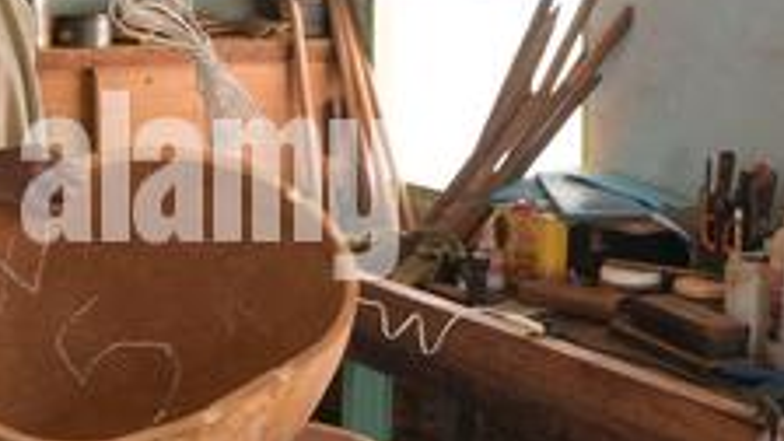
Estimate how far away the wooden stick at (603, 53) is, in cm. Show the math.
Endpoints: (634, 7), (578, 101)
True span ≈ 17.2 cm
Span in pixels = √((634 − 578)² + (101 − 7)²) = 109 px
Focal length ≈ 1790 px
Distance from the camera = focal length × true span ÷ span in pixels = 1790 × 17.2 ÷ 109 = 282.5 cm
